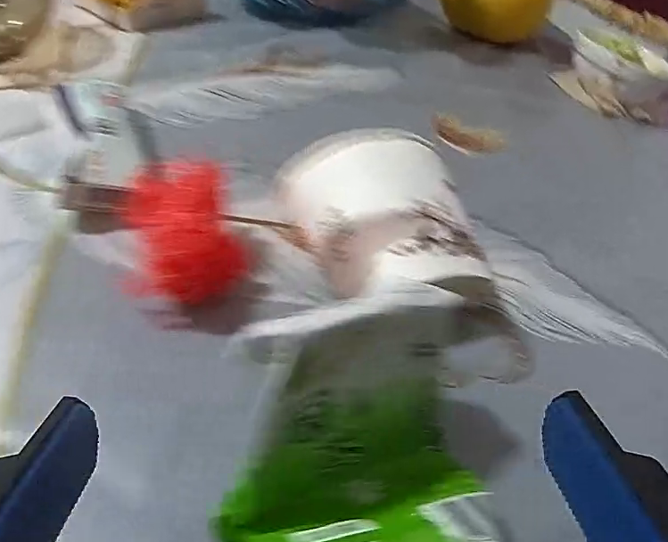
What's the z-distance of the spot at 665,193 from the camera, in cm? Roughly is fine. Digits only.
37
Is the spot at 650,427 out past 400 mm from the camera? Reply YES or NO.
NO
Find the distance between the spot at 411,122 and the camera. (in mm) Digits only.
367
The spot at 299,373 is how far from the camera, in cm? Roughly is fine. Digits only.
13
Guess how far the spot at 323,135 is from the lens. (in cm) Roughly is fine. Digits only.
33
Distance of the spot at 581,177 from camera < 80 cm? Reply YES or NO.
YES
